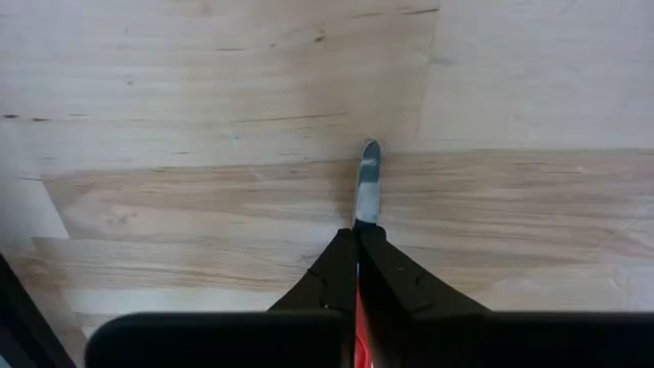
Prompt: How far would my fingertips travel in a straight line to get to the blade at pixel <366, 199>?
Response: 16 mm

